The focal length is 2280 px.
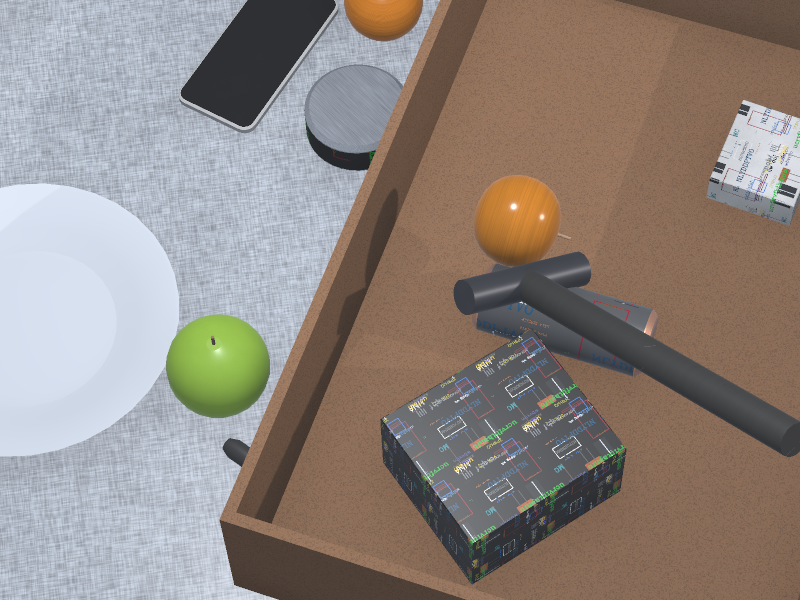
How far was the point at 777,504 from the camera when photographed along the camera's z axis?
5.527ft

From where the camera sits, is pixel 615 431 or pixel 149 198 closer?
pixel 615 431

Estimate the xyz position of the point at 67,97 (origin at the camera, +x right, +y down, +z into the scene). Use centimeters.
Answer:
(-27.4, -16.7, 187.8)

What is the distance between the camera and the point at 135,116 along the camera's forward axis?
1.87m

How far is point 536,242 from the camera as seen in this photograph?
1.70m

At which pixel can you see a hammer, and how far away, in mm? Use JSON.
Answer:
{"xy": [626, 343], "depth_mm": 1602}

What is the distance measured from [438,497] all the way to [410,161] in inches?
12.22

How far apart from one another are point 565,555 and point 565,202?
30.3 centimetres

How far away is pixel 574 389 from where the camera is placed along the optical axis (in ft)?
5.41

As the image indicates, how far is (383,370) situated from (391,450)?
0.329ft

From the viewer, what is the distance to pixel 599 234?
70.87 inches

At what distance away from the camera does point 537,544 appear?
1.67 metres

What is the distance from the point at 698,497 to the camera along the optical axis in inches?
66.49

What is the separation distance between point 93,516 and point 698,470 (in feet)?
1.48

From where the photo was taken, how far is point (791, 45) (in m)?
1.88

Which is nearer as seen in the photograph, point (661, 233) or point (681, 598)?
point (681, 598)

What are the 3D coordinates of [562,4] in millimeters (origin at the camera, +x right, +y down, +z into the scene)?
(136, -248, 1909)

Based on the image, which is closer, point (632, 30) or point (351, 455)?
point (351, 455)
